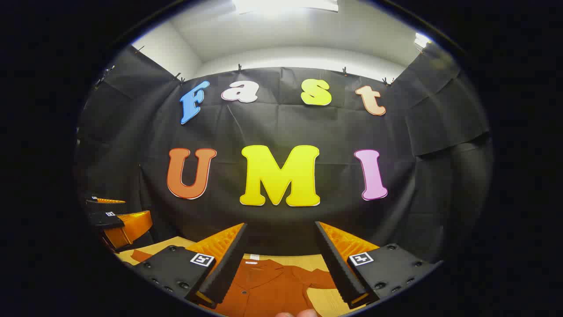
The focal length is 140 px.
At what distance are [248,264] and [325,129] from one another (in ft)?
2.889

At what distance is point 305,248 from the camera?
1.947ft

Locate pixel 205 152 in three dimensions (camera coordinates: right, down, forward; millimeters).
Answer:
(-403, -54, 661)

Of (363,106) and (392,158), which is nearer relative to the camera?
(392,158)

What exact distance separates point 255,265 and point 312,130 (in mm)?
827

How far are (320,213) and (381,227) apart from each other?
0.434 m

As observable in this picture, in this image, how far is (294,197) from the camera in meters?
0.602

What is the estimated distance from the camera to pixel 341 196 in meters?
0.602

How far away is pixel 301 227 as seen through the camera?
1.908 feet

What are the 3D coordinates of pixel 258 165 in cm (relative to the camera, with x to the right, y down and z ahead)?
(-10.8, 2.0, 64.2)

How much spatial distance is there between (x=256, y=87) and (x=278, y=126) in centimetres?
37.3

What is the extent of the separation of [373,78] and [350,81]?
1.206ft

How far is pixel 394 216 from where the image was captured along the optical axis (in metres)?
0.577

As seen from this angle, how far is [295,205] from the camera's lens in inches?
23.37

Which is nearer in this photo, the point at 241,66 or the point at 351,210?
the point at 351,210

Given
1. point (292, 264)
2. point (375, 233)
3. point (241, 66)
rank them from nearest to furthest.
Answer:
point (292, 264) < point (375, 233) < point (241, 66)

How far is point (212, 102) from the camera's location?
759 mm

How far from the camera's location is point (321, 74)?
85.1 centimetres

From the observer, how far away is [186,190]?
1.967ft

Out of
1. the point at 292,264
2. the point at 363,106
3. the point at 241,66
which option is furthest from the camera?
the point at 241,66

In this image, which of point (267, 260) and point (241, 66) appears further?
point (241, 66)

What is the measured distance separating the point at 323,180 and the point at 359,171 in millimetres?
203

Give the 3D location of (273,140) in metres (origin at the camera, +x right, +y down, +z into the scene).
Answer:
(-0.042, -0.122, 0.687)
